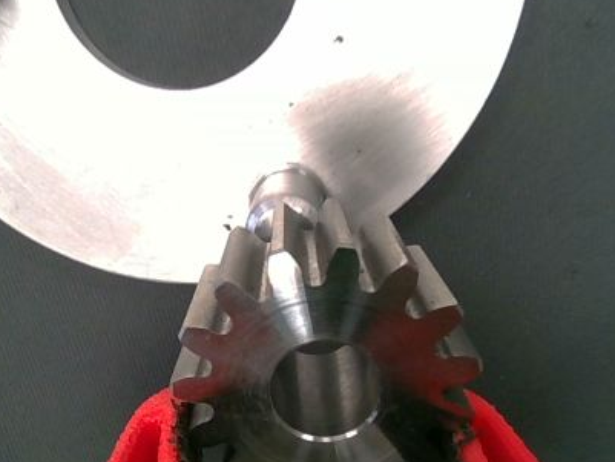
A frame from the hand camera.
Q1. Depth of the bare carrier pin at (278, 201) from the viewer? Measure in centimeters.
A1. ~9.8 cm

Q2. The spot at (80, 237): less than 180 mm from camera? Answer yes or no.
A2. Yes

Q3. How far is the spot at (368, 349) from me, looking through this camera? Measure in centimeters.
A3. ~7.8 cm

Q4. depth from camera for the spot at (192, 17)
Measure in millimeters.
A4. ~126 mm

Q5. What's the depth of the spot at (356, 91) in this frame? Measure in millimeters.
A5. ~128 mm

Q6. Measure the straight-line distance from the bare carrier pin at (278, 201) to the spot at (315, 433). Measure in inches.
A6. ~1.5 in

